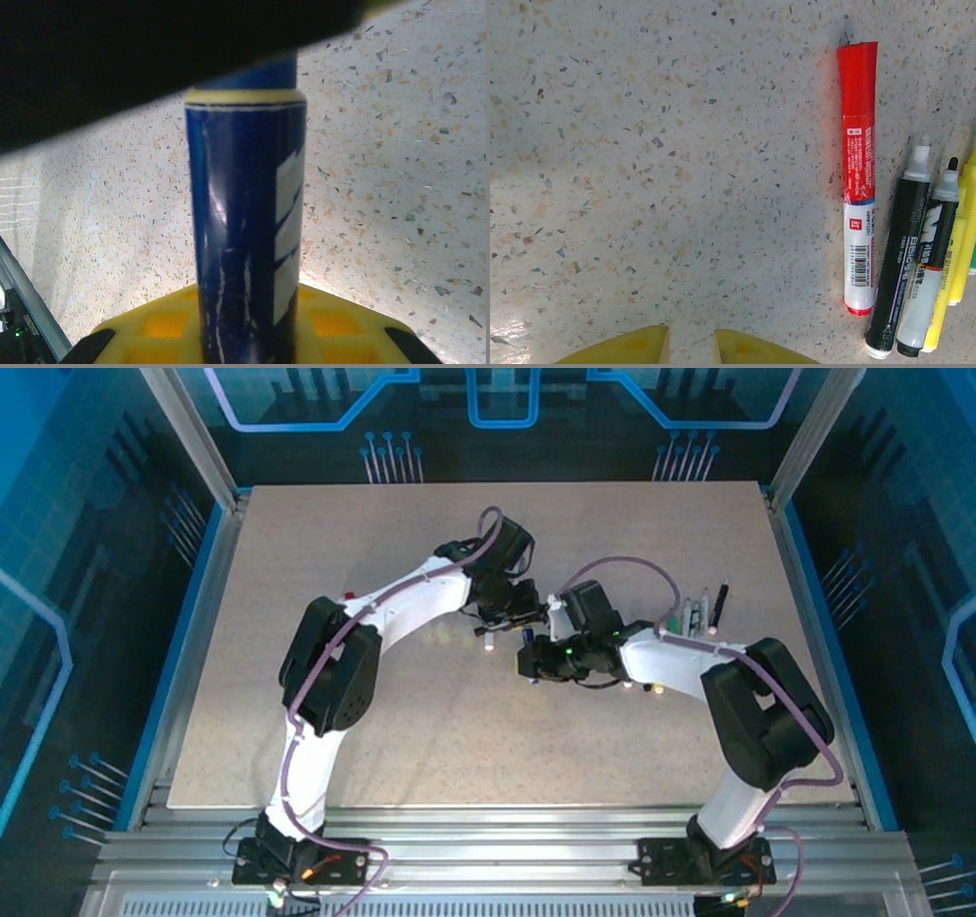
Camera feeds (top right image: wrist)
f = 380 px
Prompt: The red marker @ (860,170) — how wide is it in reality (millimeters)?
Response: About 15 mm.

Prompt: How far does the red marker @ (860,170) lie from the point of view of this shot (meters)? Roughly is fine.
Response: 0.18 m, roughly.

